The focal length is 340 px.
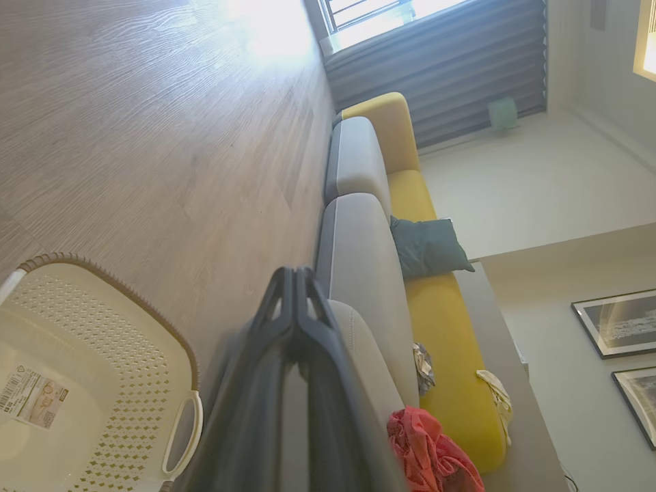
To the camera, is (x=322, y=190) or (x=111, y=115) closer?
(x=111, y=115)

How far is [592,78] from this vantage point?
292.8cm

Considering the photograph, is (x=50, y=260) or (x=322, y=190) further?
(x=322, y=190)

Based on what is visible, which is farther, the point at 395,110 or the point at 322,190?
the point at 395,110

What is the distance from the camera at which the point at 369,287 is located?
1.325m

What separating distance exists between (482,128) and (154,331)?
3.834 meters

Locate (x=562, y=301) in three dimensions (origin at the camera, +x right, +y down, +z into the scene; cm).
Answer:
(151.6, 35.7, 226.0)

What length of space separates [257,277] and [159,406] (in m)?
0.591

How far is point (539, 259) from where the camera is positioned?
7.832 ft

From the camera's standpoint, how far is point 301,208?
1.583m

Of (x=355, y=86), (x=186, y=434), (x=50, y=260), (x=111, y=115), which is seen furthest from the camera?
(x=355, y=86)

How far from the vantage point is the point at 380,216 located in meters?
1.725

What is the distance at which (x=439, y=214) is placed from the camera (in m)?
2.865

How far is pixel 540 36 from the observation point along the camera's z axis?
2.992 meters

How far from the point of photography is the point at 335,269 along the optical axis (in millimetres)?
1449

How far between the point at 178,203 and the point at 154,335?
39.0 cm

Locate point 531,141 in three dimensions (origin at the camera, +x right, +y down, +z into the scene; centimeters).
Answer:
(186.5, -95.8, 315.1)

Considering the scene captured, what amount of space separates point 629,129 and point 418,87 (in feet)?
5.743

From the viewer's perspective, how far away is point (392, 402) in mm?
760

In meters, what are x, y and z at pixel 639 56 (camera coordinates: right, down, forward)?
(2.154, -1.312, 2.310)

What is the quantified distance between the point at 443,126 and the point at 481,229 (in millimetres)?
1503

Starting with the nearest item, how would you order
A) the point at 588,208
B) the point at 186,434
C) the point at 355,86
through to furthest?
the point at 186,434 < the point at 588,208 < the point at 355,86

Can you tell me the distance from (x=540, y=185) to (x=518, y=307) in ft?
3.441
